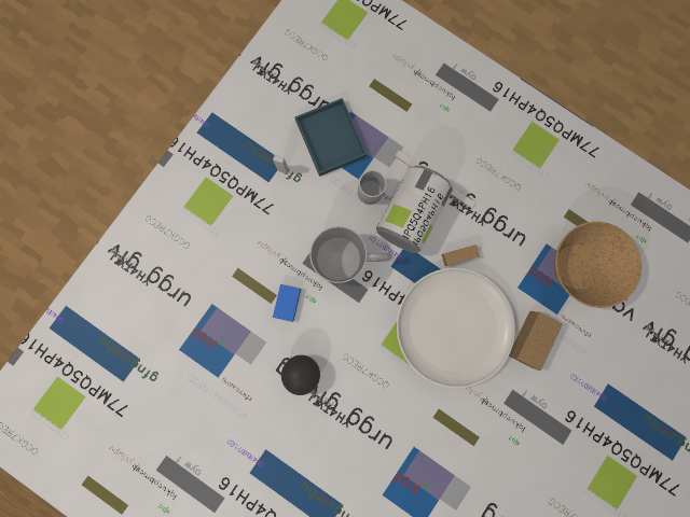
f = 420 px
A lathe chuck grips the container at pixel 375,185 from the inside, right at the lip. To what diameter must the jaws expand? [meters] 0.037 metres
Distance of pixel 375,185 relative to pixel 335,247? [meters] 0.116 metres
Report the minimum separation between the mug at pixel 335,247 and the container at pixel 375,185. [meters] 0.058 metres
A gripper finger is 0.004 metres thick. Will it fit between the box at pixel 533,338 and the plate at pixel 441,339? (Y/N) Y
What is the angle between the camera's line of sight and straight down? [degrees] 5°
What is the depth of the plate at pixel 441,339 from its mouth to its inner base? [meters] 0.014 metres
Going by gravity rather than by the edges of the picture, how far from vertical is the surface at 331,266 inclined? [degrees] 90°
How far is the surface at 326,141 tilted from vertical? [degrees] 90°
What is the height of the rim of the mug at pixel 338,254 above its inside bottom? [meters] 0.070 metres
